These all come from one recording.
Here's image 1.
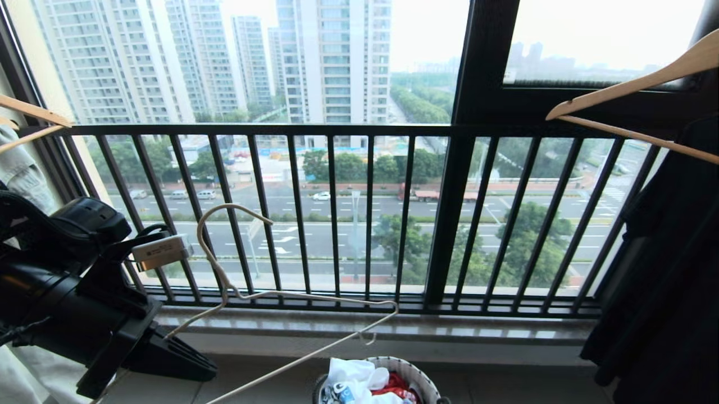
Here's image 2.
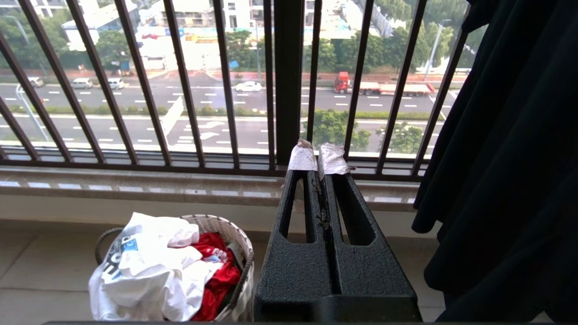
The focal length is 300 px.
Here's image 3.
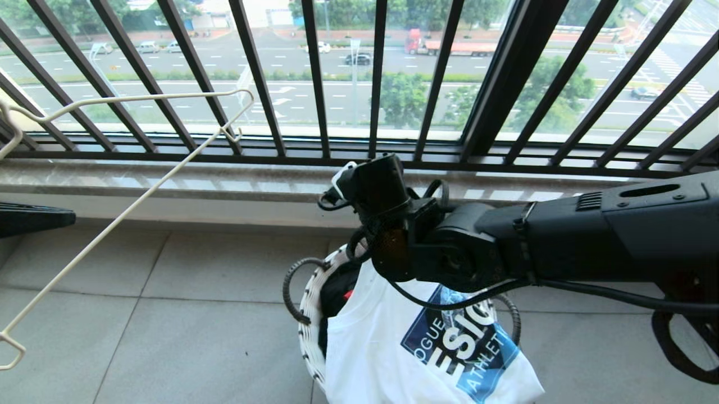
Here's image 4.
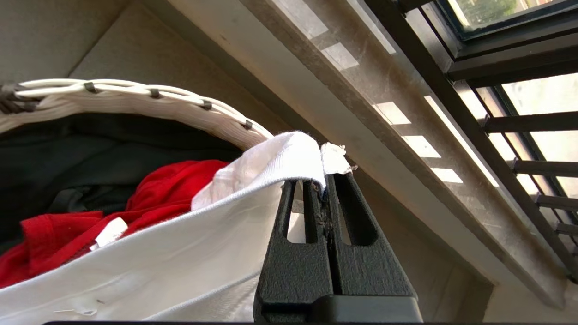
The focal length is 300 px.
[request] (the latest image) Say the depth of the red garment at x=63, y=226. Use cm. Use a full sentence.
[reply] The estimated depth of the red garment at x=63, y=226 from the camera is 19.2 centimeters.
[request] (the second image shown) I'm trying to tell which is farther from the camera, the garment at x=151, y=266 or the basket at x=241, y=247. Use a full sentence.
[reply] Between the garment at x=151, y=266 and the basket at x=241, y=247, the one lying at greater depth is the basket.
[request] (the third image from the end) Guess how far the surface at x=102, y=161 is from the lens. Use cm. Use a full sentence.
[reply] Looking through the camera, the surface at x=102, y=161 is about 108.1 centimeters away.
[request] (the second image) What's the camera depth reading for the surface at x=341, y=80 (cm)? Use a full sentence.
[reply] The depth of the surface at x=341, y=80 is 88.8 centimeters.
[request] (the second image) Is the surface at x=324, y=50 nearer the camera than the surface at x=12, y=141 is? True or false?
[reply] true
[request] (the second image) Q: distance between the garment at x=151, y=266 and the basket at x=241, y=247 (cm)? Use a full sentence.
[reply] Between the garment at x=151, y=266 and the basket at x=241, y=247, the distance is 26.3 centimeters.
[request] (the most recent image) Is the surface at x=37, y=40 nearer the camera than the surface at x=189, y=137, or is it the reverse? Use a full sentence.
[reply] Of the surface at x=189, y=137 and the surface at x=37, y=40, the one nearer the lens is the surface at x=189, y=137.
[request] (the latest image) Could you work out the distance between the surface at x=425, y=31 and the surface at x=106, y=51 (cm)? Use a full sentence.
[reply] The surface at x=425, y=31 and the surface at x=106, y=51 are 45.7 centimeters apart.
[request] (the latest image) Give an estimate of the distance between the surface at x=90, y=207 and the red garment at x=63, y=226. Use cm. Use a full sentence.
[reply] From the surface at x=90, y=207 to the red garment at x=63, y=226 it is 2.2 centimeters.
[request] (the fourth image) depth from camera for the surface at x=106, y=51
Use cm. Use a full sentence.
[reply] From where the picture was taken, the surface at x=106, y=51 is about 45.1 centimeters away.
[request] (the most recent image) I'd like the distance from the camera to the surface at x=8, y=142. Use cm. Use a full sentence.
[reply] The surface at x=8, y=142 sits 19.3 centimeters from the camera.
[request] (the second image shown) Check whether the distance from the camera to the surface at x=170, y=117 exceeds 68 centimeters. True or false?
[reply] true
